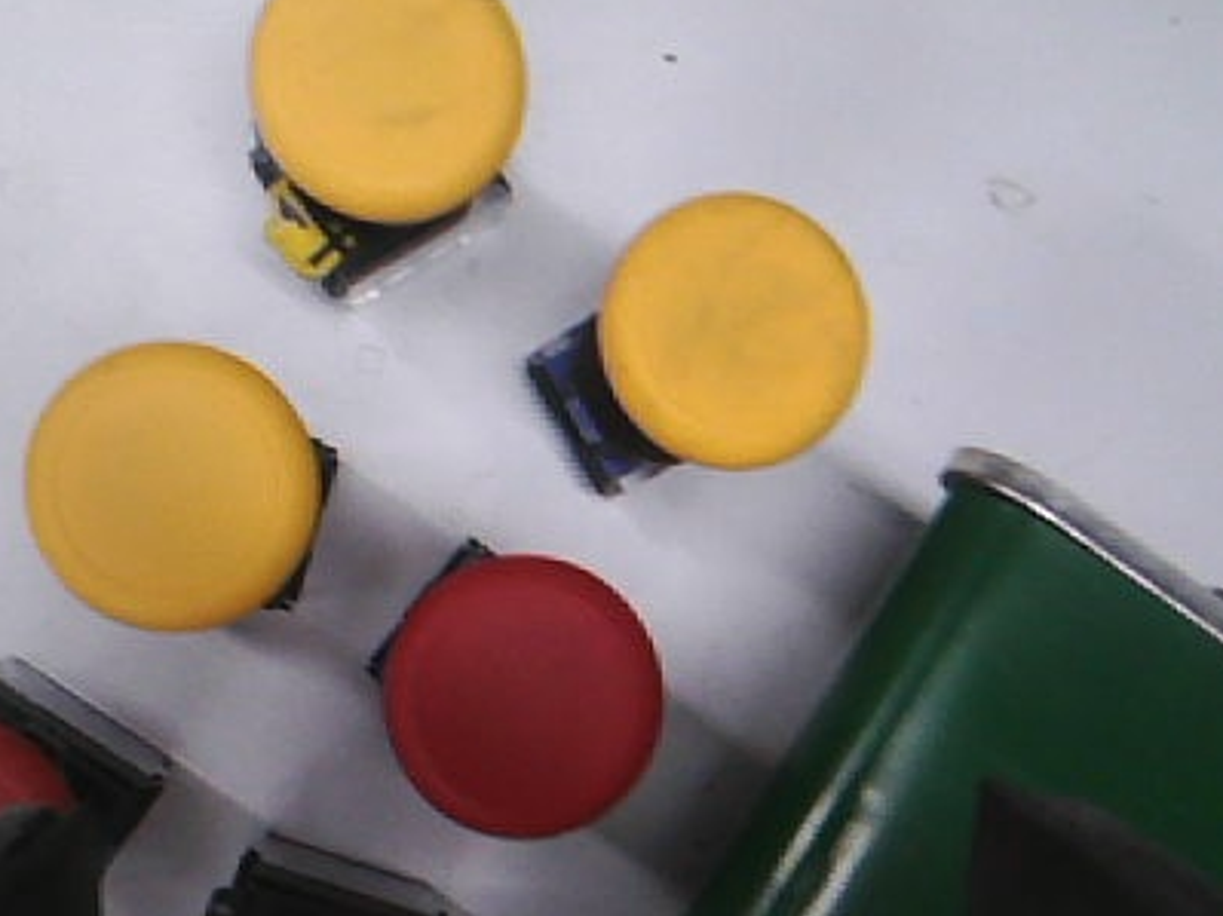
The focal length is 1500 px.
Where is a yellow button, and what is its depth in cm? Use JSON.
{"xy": [384, 44], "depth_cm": 20.4}
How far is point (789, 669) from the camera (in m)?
0.282
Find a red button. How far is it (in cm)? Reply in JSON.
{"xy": [525, 700], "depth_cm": 20.2}
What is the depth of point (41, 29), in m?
0.268
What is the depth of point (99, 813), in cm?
23.7
